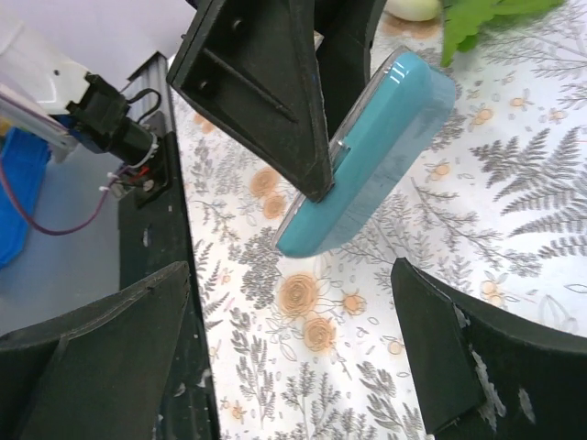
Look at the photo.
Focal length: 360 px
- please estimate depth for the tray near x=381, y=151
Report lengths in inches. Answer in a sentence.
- It's about 6.0 inches away.
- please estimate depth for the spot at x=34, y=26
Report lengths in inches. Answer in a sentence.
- It's about 26.1 inches away.
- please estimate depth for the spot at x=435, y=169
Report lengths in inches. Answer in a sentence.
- It's about 12.0 inches away.
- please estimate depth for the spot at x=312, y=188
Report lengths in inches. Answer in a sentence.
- It's about 6.3 inches away.
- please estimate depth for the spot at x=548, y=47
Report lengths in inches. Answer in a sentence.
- It's about 11.6 inches away.
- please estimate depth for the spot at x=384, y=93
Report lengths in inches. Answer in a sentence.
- It's about 5.6 inches away.
